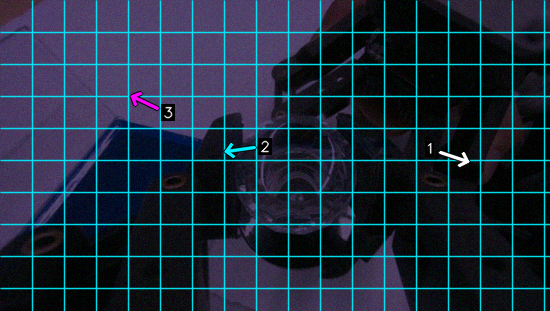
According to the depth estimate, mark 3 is 28 cm from the camera.
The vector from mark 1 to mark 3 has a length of 28 cm.
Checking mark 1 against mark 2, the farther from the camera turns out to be mark 1.
